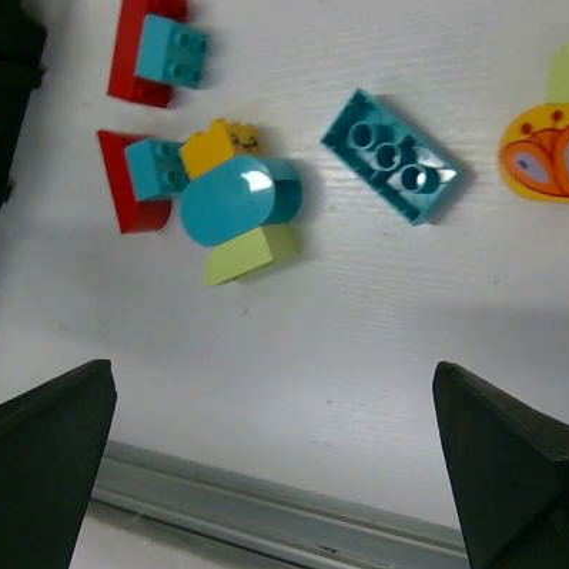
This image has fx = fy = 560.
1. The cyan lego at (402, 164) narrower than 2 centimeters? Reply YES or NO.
NO
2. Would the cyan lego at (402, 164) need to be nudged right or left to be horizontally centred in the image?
Left
